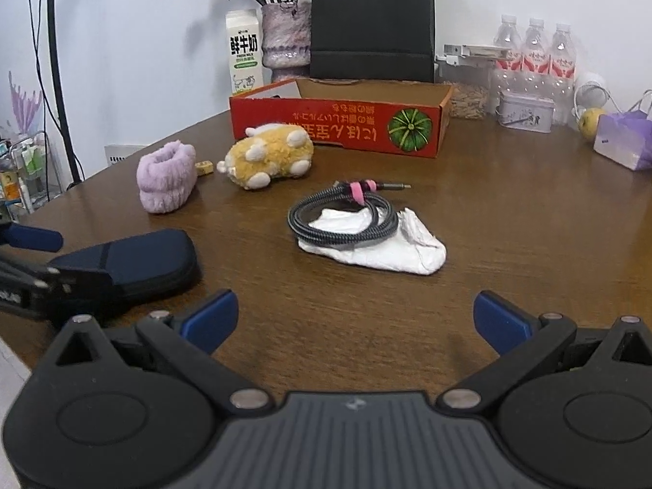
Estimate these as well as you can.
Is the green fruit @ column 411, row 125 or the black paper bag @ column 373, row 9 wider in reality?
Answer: black paper bag
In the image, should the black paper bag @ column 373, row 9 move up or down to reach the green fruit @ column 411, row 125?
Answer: down
